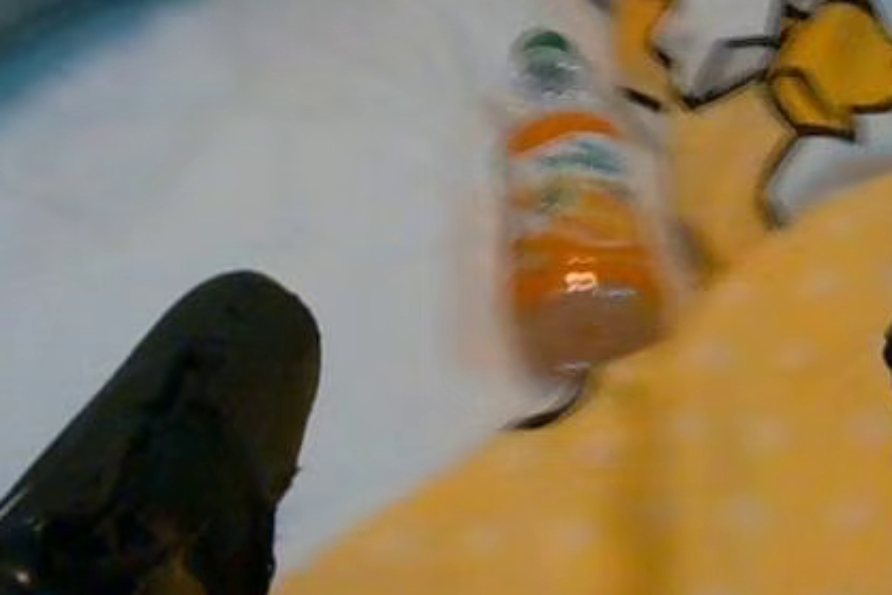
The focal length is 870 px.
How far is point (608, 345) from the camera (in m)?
0.30
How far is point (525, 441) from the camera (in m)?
0.28
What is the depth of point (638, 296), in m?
0.30
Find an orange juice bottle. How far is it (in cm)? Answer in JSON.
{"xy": [587, 290], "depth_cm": 29.8}
